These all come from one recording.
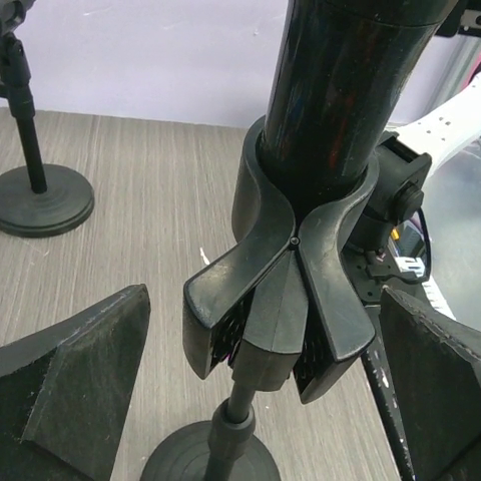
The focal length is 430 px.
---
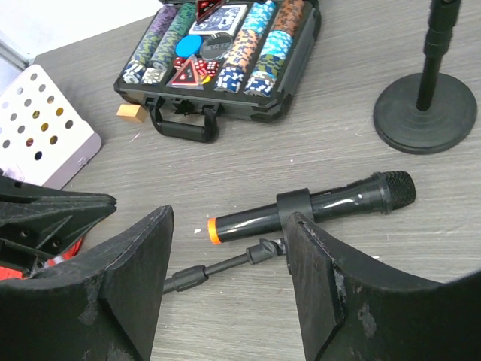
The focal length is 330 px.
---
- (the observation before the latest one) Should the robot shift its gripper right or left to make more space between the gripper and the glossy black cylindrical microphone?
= left
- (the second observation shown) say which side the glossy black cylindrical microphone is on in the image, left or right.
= right
